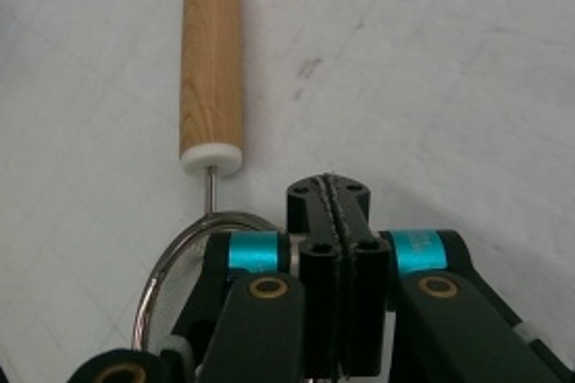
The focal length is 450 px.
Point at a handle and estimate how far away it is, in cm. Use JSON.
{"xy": [211, 50], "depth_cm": 15.4}
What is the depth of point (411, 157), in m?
0.124
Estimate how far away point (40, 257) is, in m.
0.192
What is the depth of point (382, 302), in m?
0.076
